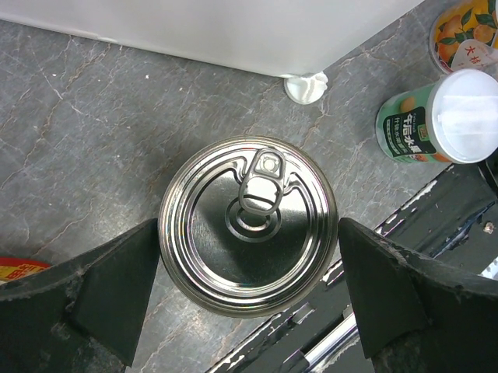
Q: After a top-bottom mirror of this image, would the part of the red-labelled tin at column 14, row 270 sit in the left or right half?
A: left
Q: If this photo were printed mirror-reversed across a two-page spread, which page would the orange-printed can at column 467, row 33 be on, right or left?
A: left
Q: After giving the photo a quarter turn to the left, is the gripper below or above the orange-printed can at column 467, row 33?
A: below
